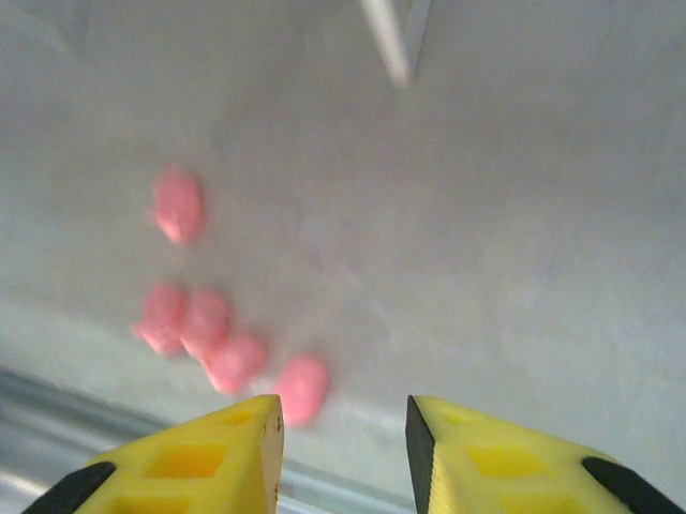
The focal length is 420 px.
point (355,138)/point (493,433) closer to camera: point (493,433)
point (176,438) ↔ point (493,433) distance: 5.4 centimetres
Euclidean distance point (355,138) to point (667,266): 19.5 centimetres
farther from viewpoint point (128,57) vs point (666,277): point (128,57)
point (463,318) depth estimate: 25.8 centimetres
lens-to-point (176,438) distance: 7.0 centimetres
